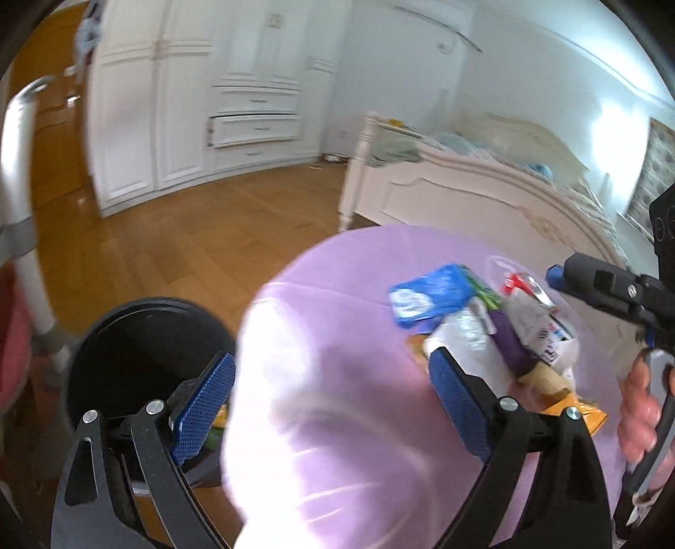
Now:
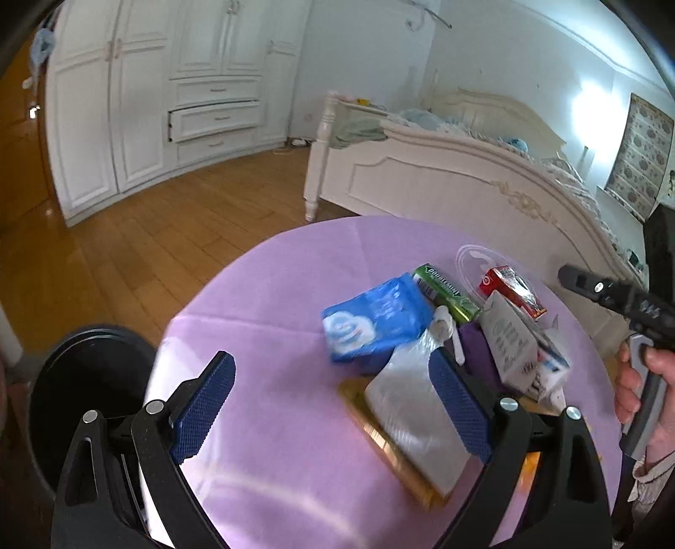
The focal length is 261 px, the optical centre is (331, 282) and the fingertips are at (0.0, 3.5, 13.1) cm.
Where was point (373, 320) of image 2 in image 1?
[429, 295]
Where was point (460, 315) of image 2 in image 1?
[488, 304]
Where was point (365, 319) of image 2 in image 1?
[423, 294]
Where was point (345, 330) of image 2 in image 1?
[407, 302]
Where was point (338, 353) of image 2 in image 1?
[403, 317]
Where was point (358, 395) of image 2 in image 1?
[418, 348]
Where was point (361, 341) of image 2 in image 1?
[420, 309]
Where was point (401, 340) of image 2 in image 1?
[451, 309]
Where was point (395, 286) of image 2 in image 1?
[446, 272]
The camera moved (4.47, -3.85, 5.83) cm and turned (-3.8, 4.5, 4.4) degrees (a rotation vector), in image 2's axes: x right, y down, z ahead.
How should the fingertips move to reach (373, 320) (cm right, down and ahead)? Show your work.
Match in image 1: (429, 295)
Lens distortion: small
Without the rotation = (429, 295) rotated by (3.8, -4.5, -4.4) degrees = (406, 271)
Parallax in y = 271 - 320 = -49 px
Pixels from centre = 271 - 282 = -11 px
Depth = (focal length * move down - pixels from centre * move ahead) / parallax = (261 * (-3.85) - (-11) * 5.83) / (-49) = (-1004.85 - (-64.13)) / (-49) = -940.72 / (-49) = 19.2 cm
Right of the camera = (x - centre x) * depth / focal length = (373 - 331) * 19.2 / 261 = 3.1 cm
Down from the camera = (y - centre y) * depth / focal length = (320 - 282) * 19.2 / 261 = 2.8 cm
From the fingertips = (right, down, depth) - fingertips = (3.1, 2.8, 19.2) - (0.0, 3.5, 13.1) = (3.1, -0.7, 6.1) cm
Would the fingertips close on that exact spot? no
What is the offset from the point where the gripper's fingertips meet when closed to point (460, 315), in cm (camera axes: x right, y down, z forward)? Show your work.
Match in image 1: (488, 304)
Lens distortion: large, but it mostly cancels out here
Without the rotation = (488, 304) rotated by (3.8, -4.5, -4.4) degrees = (462, 275)
Parallax in y = 275 - 315 = -40 px
Pixels from centre = 275 - 282 = -7 px
Depth = (focal length * move down - pixels from centre * move ahead) / parallax = (261 * (-3.85) - (-7) * 5.83) / (-40) = (-1004.85 - (-40.81)) / (-40) = -964.04 / (-40) = 24.1 cm
Right of the camera ~ 13.2 cm
Down from the camera ~ 3.4 cm
From the fingertips = (right, down, depth) - fingertips = (13.2, 3.4, 24.1) - (0.0, 3.5, 13.1) = (13.2, -0.1, 11.0) cm
Would the fingertips close on that exact spot? no
